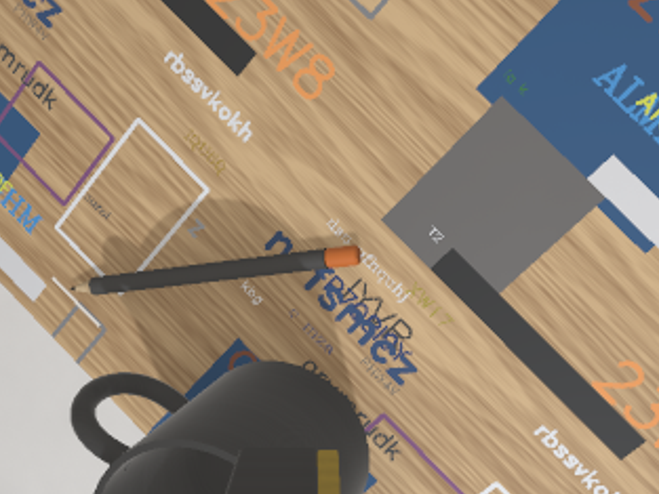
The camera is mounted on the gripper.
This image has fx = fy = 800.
> Estimate how far from the lens the pen at (x=224, y=270) is.
A) 0.509 meters B) 0.358 meters C) 0.252 meters D) 0.723 meters
B) 0.358 meters
> Is the mug at (x=186, y=486) more than 0.19 meters from where the picture was taken?
A) Yes B) No
A) Yes
> Give me the range from the camera to pixel (x=81, y=312).
A) 0.156 meters B) 0.098 meters C) 0.248 meters D) 0.395 meters
D) 0.395 meters
> What is the distance between the camera and pixel (x=123, y=47)?
A) 0.363 meters B) 0.776 meters C) 0.170 meters
A) 0.363 meters
